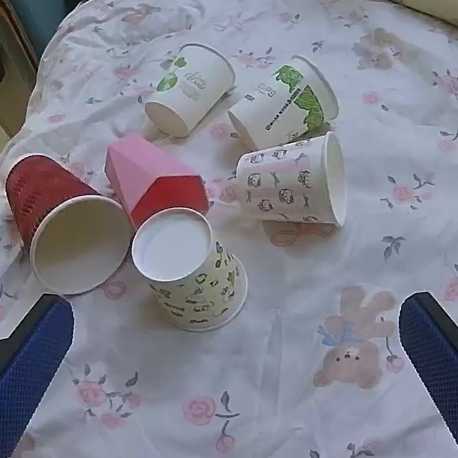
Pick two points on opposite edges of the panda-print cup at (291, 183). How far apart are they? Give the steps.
Actual span ≈ 5.6 cm
Opposite edges: (291, 143), (291, 221)
Span in pixels = 221 - 143 = 78 px
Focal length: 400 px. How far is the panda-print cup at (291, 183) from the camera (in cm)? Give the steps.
Distance = focal length * actual span / span in pixels = 400 * 5.6 / 78 = 28.7 cm
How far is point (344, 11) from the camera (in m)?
0.507
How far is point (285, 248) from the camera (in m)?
0.300
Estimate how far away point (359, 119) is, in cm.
37.4
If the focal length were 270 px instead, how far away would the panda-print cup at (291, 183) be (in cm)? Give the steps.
Distance = focal length * actual span / span in pixels = 270 * 5.6 / 78 = 19.4 cm
